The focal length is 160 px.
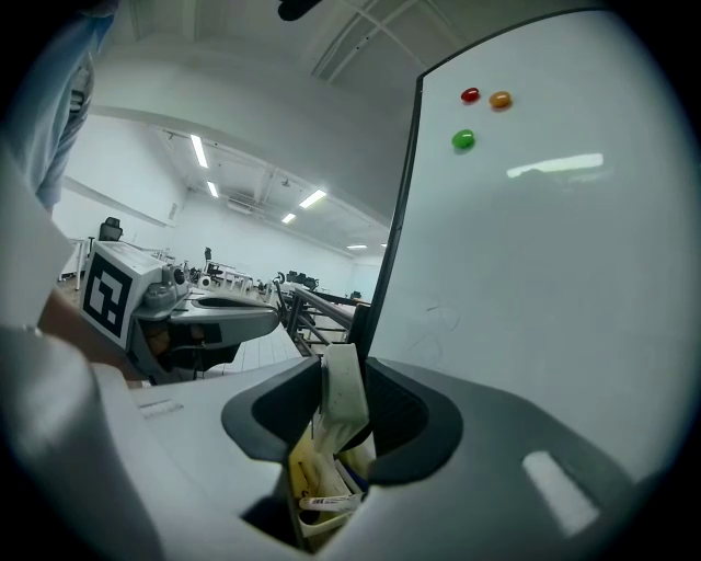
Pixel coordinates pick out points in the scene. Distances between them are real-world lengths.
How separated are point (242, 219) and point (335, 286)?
13.397 feet

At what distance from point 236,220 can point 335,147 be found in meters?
4.931

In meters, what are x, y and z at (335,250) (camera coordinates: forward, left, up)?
(6.017, 0.551, 1.044)

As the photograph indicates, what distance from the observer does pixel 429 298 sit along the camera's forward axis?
156 millimetres

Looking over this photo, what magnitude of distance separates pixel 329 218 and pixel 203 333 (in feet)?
19.483

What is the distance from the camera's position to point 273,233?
17.159 ft

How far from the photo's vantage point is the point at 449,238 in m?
0.150

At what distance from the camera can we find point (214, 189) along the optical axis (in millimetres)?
3746

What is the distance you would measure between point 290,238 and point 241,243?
67.11 inches

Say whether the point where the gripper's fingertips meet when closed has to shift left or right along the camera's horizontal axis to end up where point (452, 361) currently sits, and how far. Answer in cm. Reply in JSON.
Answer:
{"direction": "right", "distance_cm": 9.5}

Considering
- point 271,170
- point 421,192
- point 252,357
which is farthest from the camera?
point 271,170

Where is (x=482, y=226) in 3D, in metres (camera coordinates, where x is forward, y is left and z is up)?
(0.123, -0.119, 0.047)

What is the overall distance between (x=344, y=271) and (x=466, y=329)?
20.131ft

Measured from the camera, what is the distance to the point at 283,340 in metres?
0.934

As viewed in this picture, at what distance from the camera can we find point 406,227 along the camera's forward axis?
0.667 ft

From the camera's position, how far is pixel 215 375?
0.445 meters

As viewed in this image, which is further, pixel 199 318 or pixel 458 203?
pixel 458 203

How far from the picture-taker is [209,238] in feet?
14.874

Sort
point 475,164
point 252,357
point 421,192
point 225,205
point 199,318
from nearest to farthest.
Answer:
point 199,318 < point 475,164 < point 421,192 < point 252,357 < point 225,205

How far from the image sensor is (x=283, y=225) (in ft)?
17.443

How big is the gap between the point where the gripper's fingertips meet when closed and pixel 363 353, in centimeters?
11.9

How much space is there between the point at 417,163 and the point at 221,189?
21.199 feet

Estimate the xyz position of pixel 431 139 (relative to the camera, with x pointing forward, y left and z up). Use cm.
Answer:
(19.1, -12.1, 21.0)

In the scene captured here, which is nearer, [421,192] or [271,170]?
[421,192]

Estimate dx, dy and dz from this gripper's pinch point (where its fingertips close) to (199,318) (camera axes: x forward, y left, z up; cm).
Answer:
(-0.2, 11.5, 2.1)

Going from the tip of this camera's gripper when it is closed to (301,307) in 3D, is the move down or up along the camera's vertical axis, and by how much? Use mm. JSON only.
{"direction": "down", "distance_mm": 217}

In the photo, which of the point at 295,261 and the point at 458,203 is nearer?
the point at 458,203
